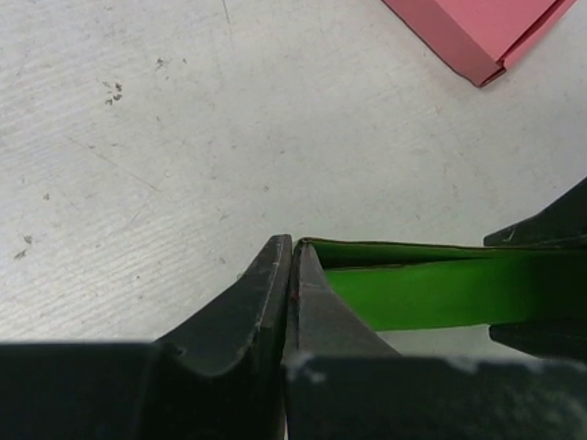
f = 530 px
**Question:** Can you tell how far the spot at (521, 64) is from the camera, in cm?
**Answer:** Roughly 30.1 cm from the viewpoint.

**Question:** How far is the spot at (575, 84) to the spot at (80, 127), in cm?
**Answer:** That's roughly 27.5 cm.

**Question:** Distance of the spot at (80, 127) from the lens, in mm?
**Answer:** It's 240 mm away.

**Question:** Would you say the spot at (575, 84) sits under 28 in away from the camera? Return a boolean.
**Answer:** true

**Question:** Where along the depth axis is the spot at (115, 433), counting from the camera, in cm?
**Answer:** Depth: 3.2 cm.

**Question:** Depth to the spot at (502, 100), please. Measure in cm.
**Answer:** Looks like 29.2 cm.

